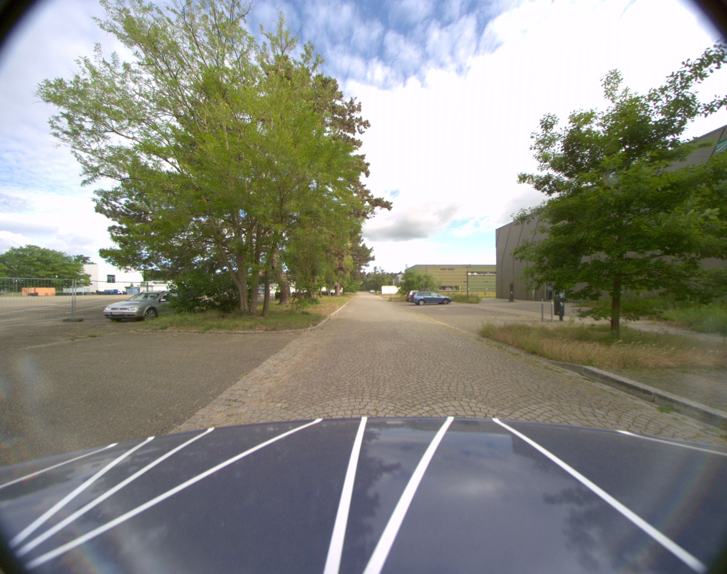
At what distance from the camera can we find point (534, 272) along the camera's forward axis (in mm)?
7831

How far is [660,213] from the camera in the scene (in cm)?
606

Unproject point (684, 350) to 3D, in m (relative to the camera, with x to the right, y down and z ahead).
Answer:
(7.42, 1.40, 5.93)

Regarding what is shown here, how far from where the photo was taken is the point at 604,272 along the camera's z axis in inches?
237

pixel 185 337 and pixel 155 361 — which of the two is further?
pixel 185 337

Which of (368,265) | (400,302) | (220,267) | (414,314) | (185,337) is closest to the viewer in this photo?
(185,337)

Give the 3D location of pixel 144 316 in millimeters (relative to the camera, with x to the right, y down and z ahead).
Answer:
(-10265, 1214, 11888)

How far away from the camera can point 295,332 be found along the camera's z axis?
9.93 metres

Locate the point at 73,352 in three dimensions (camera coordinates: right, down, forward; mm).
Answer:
(-7893, 1700, 6906)

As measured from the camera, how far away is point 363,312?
18915 mm

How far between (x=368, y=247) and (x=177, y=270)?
3640cm

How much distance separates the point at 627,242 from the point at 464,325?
24.6 ft

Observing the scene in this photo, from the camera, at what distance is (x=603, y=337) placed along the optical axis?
323 inches

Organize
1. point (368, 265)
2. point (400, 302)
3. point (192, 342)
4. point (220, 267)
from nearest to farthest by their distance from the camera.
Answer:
point (192, 342) → point (220, 267) → point (400, 302) → point (368, 265)

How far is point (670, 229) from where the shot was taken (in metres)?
4.78

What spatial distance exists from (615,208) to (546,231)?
181cm

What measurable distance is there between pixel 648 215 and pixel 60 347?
652 inches

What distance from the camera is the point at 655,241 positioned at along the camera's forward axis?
509cm

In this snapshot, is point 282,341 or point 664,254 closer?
point 664,254

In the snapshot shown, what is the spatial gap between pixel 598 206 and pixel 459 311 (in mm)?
14741

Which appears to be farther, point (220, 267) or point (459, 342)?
point (220, 267)

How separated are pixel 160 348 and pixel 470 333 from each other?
10706 mm

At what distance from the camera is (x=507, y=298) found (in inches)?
1321
